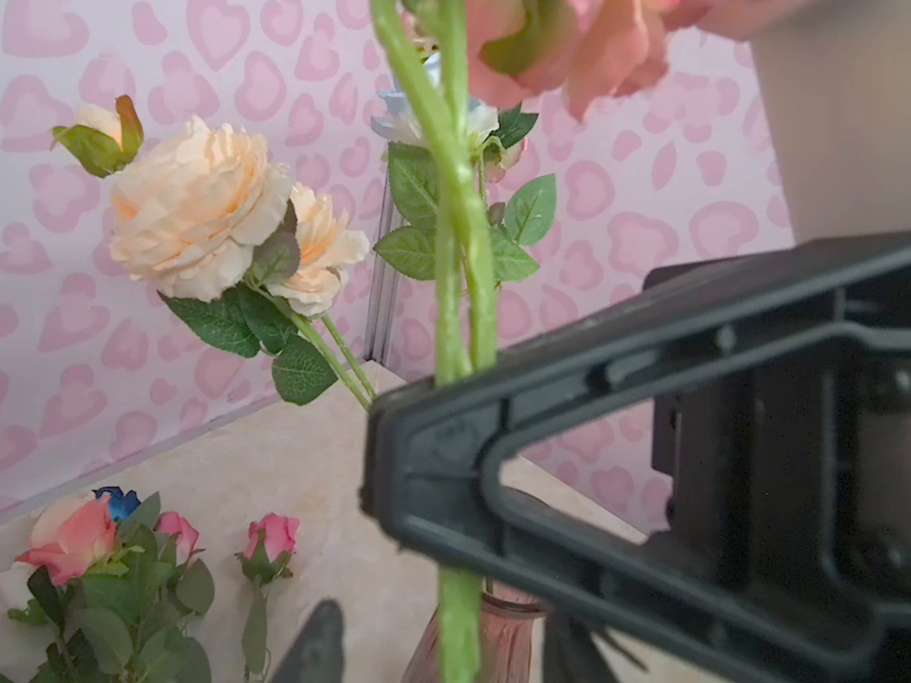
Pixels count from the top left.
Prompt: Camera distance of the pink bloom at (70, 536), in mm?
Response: 472 mm

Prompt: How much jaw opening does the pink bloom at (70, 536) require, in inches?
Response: 2.4 in

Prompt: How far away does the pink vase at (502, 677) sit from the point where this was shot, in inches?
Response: 14.9 in

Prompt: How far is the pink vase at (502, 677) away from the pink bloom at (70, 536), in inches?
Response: 14.4 in

